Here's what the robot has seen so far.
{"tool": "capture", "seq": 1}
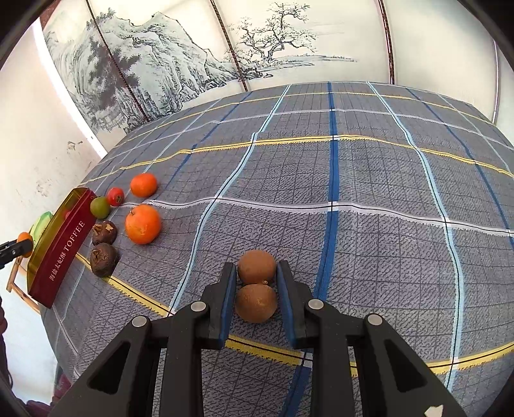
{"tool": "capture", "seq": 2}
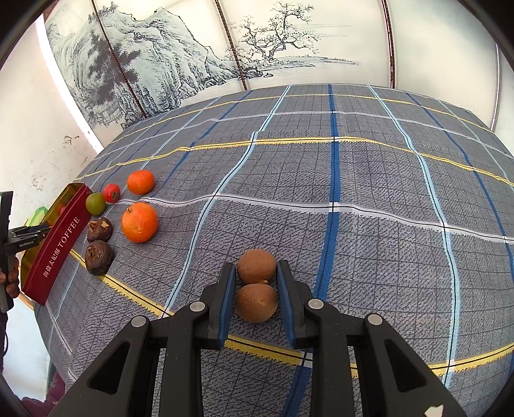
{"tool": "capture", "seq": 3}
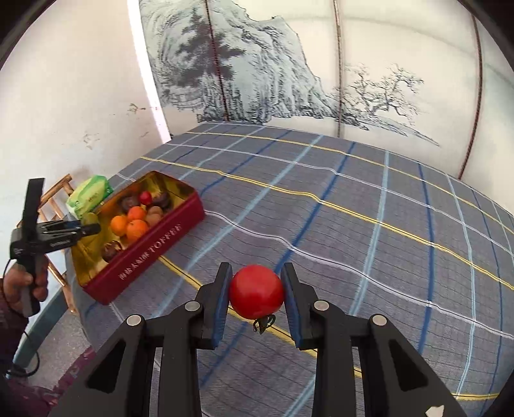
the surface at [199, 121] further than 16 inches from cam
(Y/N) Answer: Y
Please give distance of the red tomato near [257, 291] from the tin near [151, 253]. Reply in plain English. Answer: The segment joining the red tomato near [257, 291] and the tin near [151, 253] has a length of 8.7 inches.
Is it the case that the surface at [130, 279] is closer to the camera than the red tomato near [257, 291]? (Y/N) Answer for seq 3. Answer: N
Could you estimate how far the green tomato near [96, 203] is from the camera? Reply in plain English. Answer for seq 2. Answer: The range from the camera to the green tomato near [96, 203] is 9.1 inches.
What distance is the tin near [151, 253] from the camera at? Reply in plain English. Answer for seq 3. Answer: Relative to the camera, the tin near [151, 253] sits at a depth of 10.0 inches.
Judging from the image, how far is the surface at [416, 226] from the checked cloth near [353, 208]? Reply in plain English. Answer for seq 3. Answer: Taking depth into account, the surface at [416, 226] and the checked cloth near [353, 208] are 4.7 inches apart.
